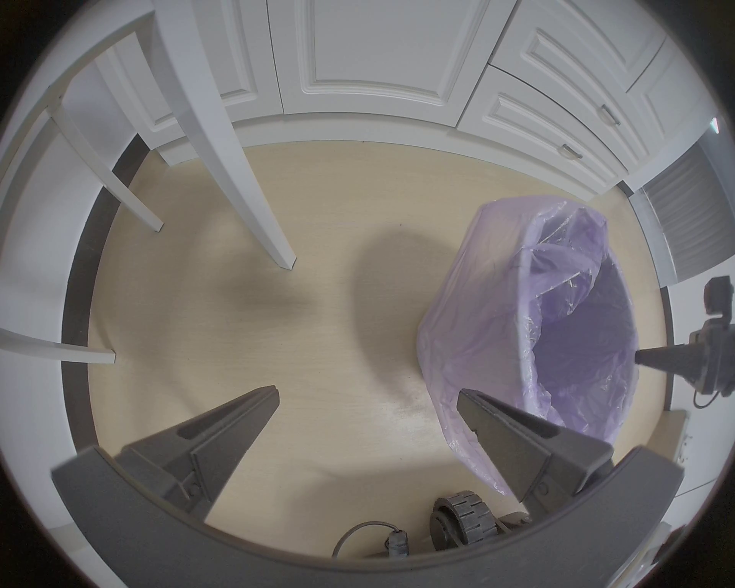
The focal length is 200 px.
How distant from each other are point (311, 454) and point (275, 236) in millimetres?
339

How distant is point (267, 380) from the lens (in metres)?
0.284

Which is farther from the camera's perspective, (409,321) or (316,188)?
(316,188)

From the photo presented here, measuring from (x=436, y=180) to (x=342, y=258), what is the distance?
1.031 feet

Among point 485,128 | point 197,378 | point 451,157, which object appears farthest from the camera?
point 451,157

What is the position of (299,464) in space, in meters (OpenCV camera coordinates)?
(-0.113, 0.283, 0.255)

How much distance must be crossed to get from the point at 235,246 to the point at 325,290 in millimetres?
202

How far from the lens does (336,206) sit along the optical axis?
1.234 feet

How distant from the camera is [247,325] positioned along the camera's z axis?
302 mm

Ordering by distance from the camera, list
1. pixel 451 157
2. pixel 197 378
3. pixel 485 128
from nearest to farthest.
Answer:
1. pixel 197 378
2. pixel 485 128
3. pixel 451 157

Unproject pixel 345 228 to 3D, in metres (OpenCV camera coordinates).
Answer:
(-0.042, -0.125, 0.365)

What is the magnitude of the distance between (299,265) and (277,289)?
0.056 metres

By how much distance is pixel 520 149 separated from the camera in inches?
15.73

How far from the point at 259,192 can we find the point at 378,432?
370 millimetres

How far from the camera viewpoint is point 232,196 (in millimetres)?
154

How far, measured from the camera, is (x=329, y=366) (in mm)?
302

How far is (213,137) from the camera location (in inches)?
3.65

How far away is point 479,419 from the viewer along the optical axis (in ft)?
0.231

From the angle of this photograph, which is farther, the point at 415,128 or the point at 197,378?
the point at 415,128

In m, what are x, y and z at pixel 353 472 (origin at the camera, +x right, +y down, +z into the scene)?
(-0.024, 0.297, 0.261)

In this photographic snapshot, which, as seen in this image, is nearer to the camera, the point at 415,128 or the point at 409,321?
the point at 409,321

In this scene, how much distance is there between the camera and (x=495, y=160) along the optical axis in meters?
0.464

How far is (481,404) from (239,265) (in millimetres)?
396
